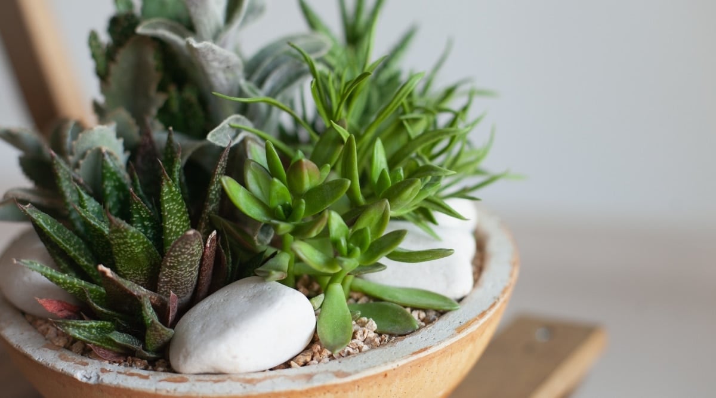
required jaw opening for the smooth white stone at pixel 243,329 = 3.1 cm
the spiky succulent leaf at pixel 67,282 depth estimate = 35.3 cm
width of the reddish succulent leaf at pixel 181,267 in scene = 1.3 cm
